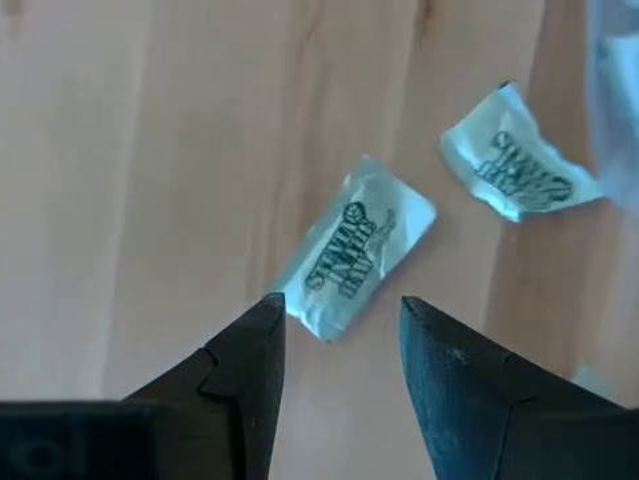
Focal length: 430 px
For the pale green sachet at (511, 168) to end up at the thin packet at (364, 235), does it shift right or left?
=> left
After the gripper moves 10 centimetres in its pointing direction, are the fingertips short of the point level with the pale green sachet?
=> no
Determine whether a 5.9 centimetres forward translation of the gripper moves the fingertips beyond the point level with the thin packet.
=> yes
